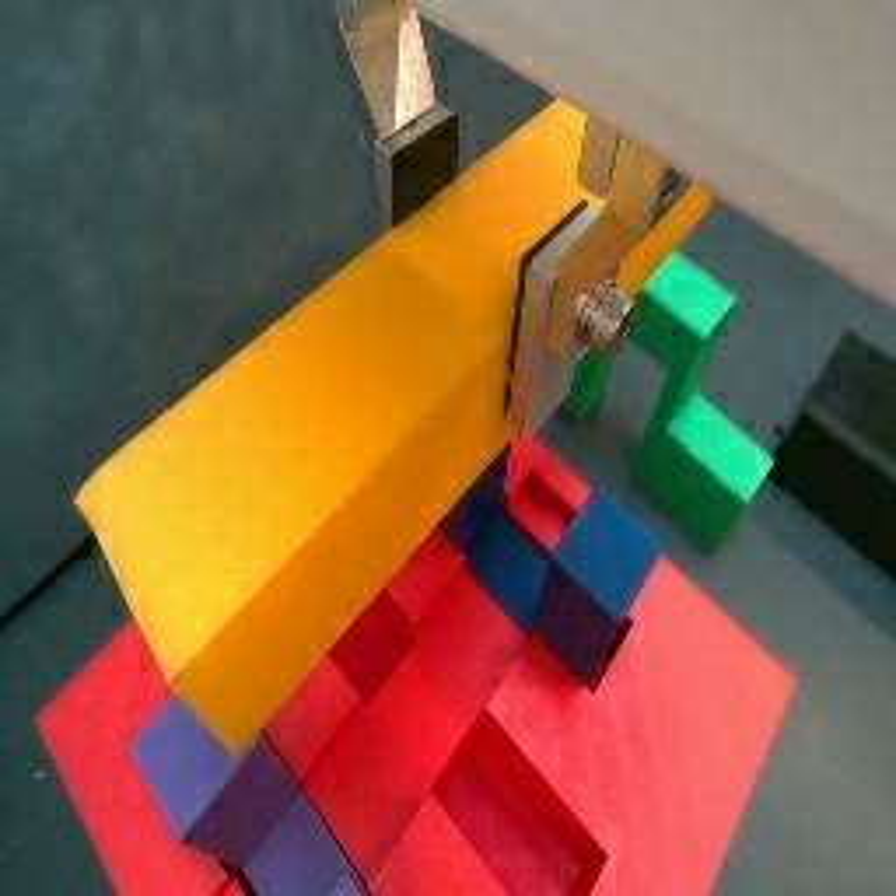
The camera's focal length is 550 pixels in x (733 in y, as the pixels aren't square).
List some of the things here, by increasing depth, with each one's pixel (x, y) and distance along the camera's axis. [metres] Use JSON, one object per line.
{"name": "purple block", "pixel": [222, 803], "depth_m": 0.171}
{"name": "blue block", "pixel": [603, 561], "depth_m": 0.197}
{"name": "red puzzle board", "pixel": [652, 771], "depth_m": 0.219}
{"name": "blue block", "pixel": [484, 498], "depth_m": 0.246}
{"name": "green block", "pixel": [680, 316], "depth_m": 0.264}
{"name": "blue block", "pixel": [509, 565], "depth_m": 0.268}
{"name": "green block", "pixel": [705, 470], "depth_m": 0.294}
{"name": "black block", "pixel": [838, 456], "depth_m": 0.301}
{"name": "green block", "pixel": [593, 372], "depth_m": 0.332}

